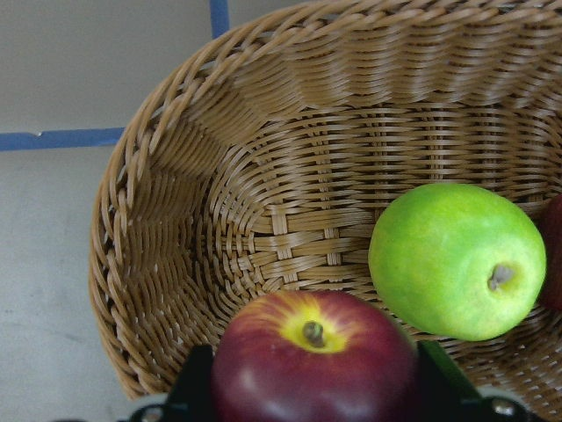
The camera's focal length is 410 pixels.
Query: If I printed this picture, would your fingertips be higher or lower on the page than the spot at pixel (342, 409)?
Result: Higher.
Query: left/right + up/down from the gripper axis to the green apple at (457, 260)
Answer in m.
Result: 0.065 right / 0.033 up
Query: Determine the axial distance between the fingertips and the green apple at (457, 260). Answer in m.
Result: 0.024
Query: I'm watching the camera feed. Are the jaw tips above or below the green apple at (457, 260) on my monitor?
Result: Below.
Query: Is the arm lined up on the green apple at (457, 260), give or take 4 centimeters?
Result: No.
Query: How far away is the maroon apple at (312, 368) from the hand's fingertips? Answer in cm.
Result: 4.0
